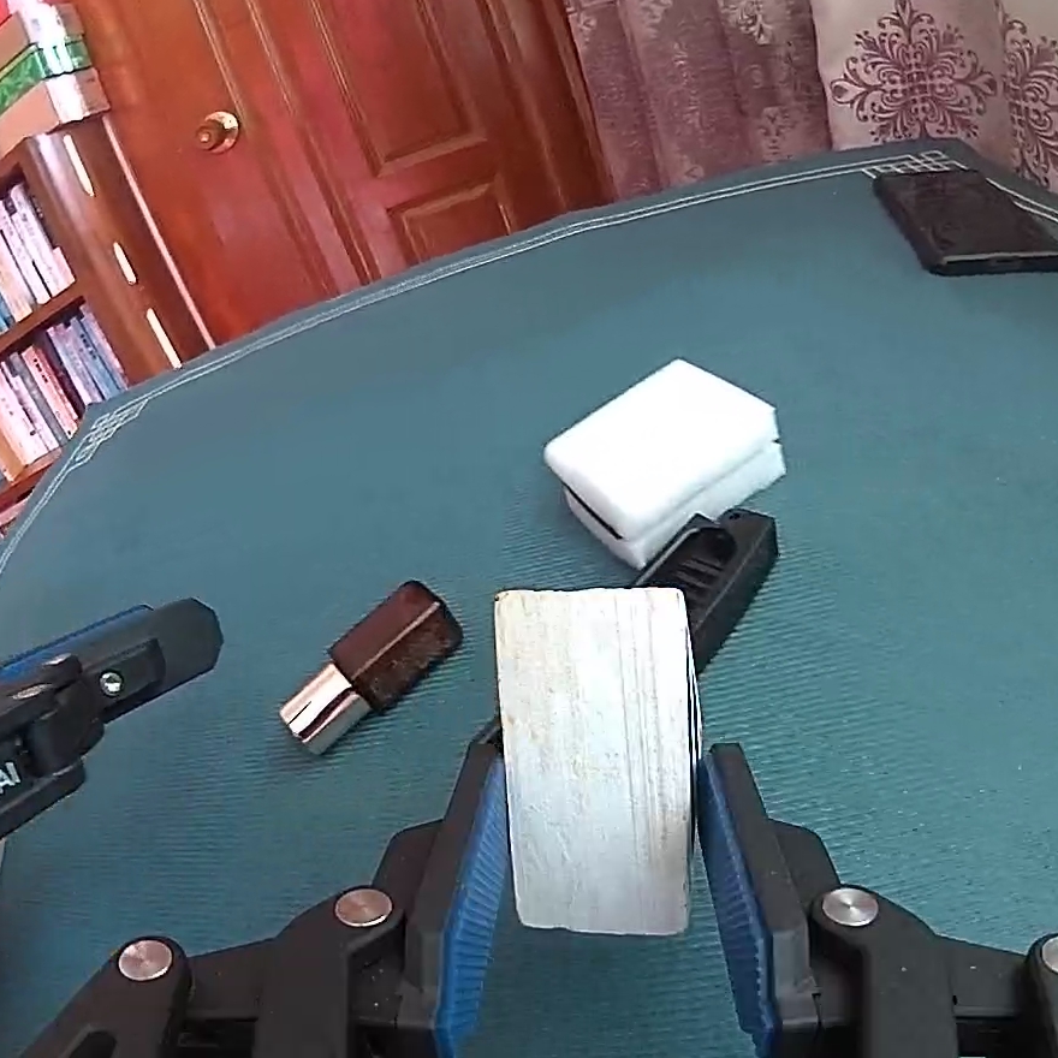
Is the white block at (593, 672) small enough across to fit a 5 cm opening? yes
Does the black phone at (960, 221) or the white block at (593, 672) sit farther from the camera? black phone
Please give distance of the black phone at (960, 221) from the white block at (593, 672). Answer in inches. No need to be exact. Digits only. 14
